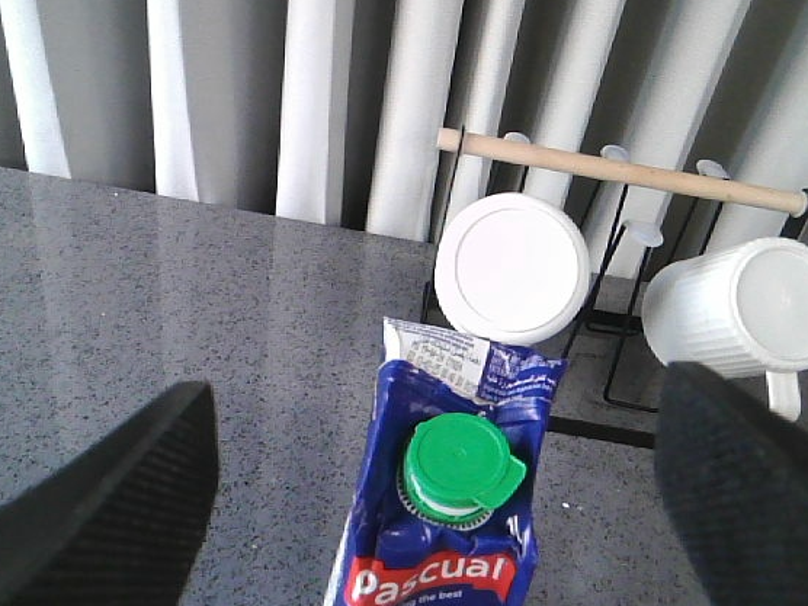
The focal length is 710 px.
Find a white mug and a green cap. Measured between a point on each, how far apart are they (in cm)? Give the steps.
White mug: at (753, 308), depth ≈ 39.7 cm
Green cap: at (462, 473), depth ≈ 21.0 cm
Offset in the image plane ≈ 16.5 cm
Depth offset = 39.7 - 21.0 = 18.7 cm
Distance = √(offset in the image plane² + depth offset²) = √(16.5² + 18.7²) = 24.9 cm
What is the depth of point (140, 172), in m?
0.662
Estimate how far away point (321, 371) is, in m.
0.498
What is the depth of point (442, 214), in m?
0.629
